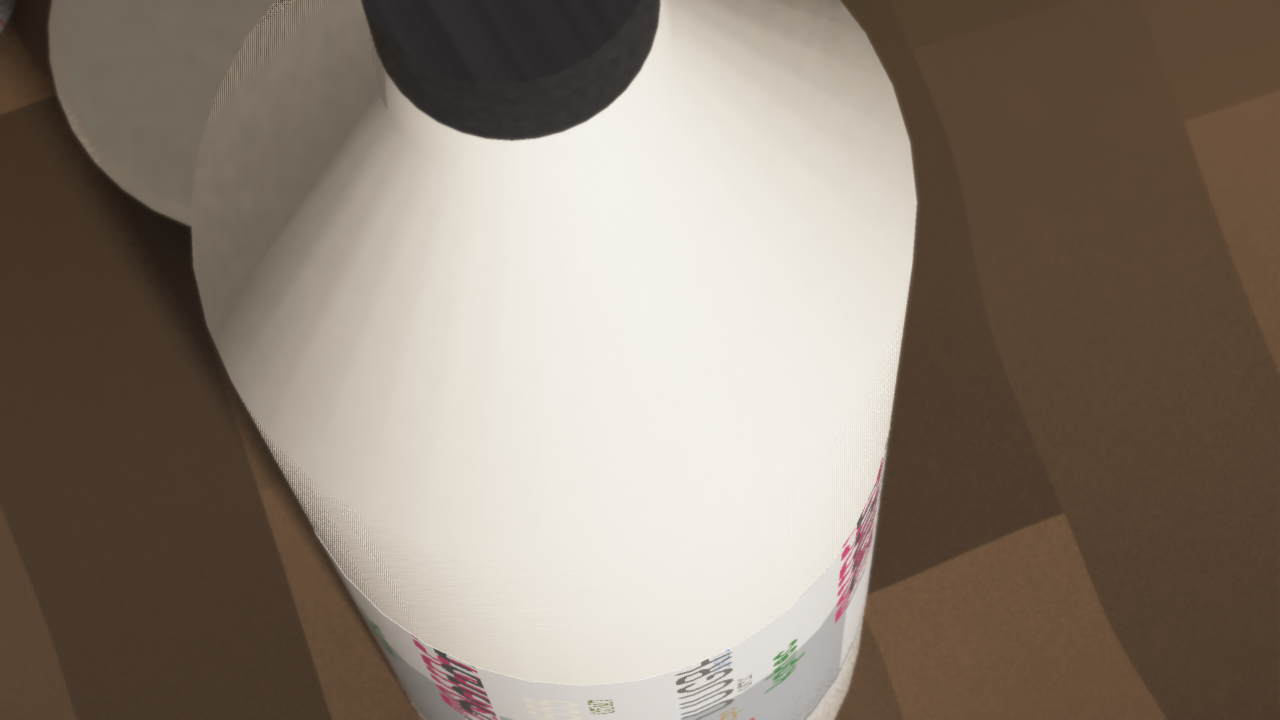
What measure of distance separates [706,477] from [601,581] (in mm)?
25

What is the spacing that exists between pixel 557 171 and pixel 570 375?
3.1 cm

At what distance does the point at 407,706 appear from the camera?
24.23 inches

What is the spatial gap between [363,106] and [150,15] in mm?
311

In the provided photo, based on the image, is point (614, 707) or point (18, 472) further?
point (18, 472)

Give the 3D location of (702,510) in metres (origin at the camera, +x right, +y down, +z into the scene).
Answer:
(0.007, 0.018, 0.383)

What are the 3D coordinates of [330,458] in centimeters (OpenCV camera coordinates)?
(-3.6, 1.2, 38.3)

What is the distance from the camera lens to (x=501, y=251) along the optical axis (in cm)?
34.9

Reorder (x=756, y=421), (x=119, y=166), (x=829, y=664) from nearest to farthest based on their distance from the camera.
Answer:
(x=756, y=421) → (x=829, y=664) → (x=119, y=166)

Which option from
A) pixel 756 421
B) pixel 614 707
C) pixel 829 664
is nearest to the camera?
pixel 756 421

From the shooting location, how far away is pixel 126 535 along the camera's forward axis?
0.63 metres

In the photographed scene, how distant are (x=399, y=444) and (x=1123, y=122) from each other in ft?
0.98

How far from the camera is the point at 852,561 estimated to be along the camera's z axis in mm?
485

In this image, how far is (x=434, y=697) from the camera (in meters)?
0.52

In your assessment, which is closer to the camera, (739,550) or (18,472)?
(739,550)

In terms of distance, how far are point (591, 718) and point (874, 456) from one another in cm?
6.8

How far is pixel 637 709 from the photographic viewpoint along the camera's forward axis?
0.48m

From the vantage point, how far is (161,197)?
2.031ft

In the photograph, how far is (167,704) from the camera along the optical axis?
0.62m

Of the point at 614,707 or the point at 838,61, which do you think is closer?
the point at 838,61

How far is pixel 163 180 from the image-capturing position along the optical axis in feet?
2.07

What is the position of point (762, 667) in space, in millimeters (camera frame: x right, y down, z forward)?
(18, 46, 486)

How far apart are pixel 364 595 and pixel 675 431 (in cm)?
10.3
